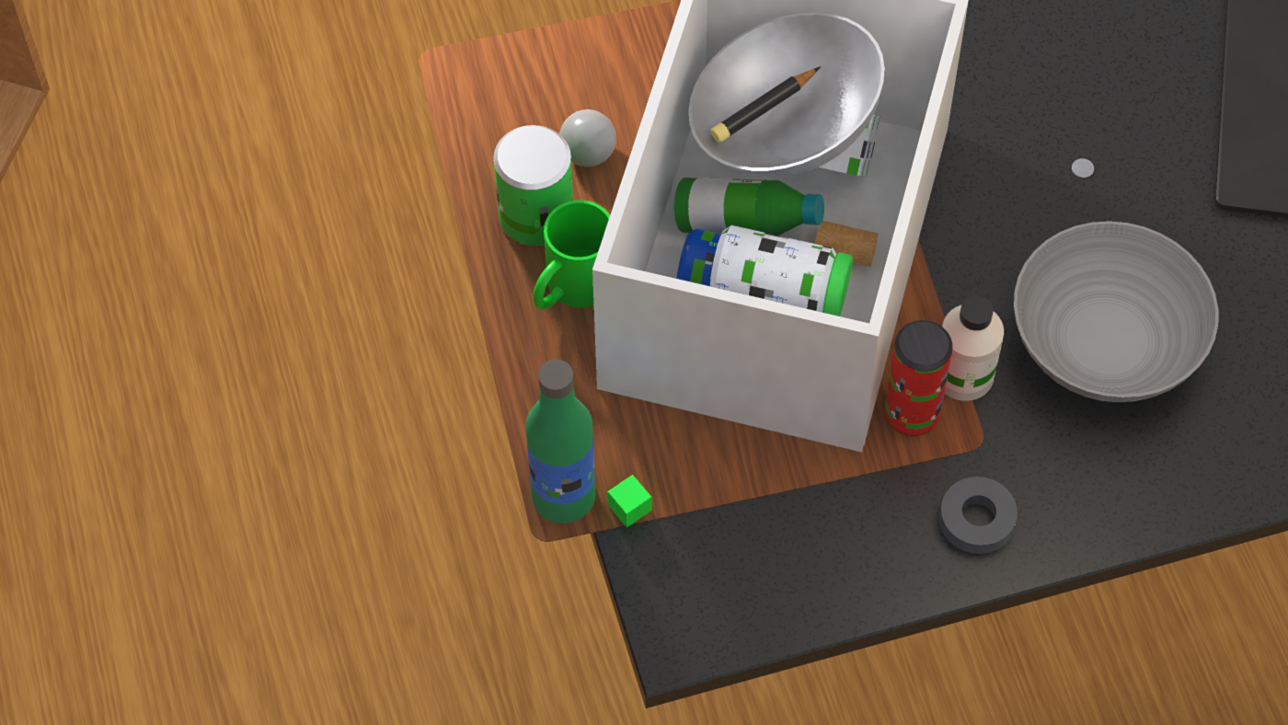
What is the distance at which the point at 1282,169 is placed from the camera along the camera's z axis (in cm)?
275.3

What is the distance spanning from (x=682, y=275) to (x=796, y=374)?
0.617 feet

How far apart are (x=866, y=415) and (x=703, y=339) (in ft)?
0.559

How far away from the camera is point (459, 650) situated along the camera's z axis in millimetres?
3401

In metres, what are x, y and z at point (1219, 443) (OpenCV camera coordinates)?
(0.544, 0.077, 2.616)

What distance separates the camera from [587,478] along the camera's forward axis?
2.524 meters

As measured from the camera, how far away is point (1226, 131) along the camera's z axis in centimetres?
277.6

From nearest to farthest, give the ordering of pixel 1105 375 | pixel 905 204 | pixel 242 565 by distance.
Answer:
pixel 905 204, pixel 1105 375, pixel 242 565

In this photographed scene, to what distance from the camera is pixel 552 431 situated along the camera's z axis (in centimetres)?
243.9

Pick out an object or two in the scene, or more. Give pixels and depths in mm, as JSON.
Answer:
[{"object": "bowl", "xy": [803, 115], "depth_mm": 2636}, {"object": "mug", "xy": [570, 254], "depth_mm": 2716}]

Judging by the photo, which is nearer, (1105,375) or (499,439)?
(1105,375)

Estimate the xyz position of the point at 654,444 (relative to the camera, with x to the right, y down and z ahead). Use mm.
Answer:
(10, 78, 2616)

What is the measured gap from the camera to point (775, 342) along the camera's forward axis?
247.8 centimetres

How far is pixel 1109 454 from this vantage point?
2611 millimetres

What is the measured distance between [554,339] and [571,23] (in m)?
0.377

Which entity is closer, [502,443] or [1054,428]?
[1054,428]

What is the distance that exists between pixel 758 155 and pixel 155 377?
48.79 inches

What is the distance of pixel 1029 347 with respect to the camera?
259.5cm
